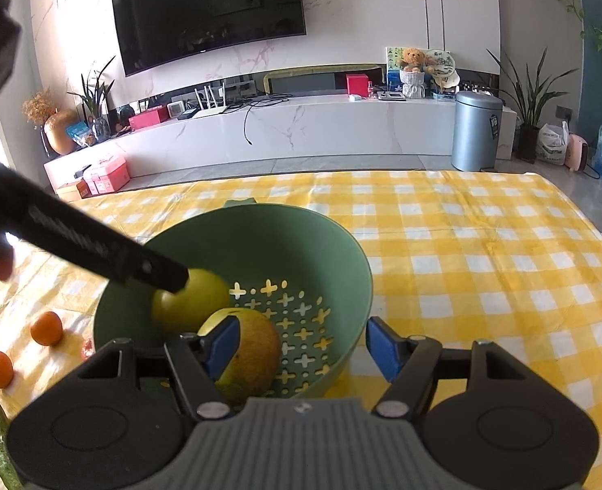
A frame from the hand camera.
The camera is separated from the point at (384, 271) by 1.0 ft.
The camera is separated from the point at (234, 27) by 4.5 ft.
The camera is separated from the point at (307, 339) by 0.8 ft.
